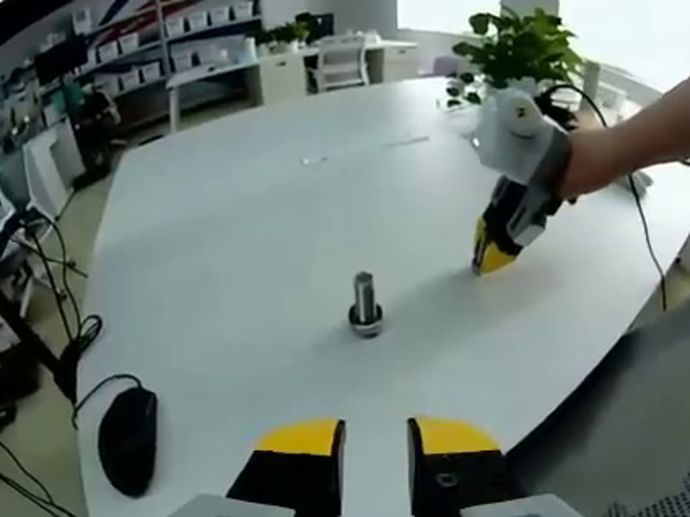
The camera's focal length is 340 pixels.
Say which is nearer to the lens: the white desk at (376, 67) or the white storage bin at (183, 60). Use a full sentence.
Of the white desk at (376, 67) and the white storage bin at (183, 60), the one in front from the camera's view is the white desk.
